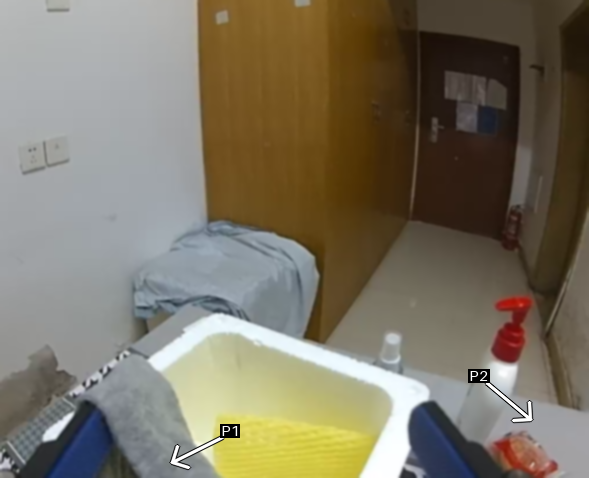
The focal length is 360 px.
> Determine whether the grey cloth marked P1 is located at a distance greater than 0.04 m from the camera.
Yep.
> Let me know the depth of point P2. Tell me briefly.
Maybe 0.342 m.
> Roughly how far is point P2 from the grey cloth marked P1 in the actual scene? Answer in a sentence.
It comes to 0.453 m.
